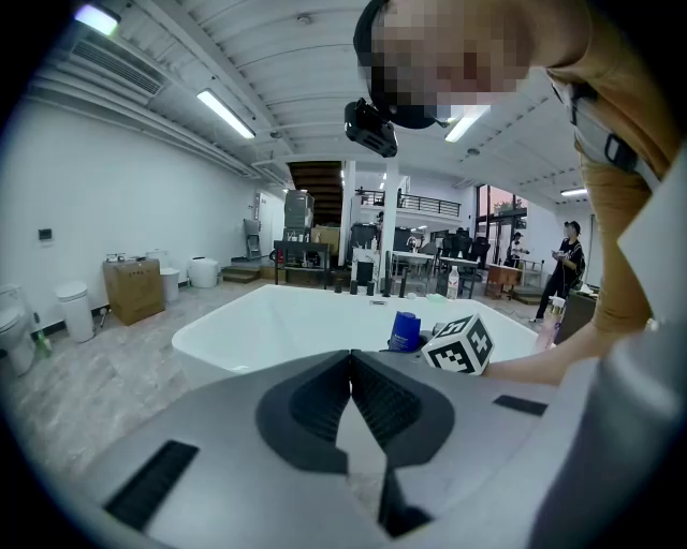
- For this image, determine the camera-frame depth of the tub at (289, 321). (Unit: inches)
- 38.3 in
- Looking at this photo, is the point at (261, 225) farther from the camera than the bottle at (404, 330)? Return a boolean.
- true
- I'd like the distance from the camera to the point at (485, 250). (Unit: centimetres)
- 333.3 cm
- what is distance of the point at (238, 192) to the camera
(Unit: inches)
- 130.5 in
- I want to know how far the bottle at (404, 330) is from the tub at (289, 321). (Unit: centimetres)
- 85.3 cm
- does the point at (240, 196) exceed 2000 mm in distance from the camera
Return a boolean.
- true
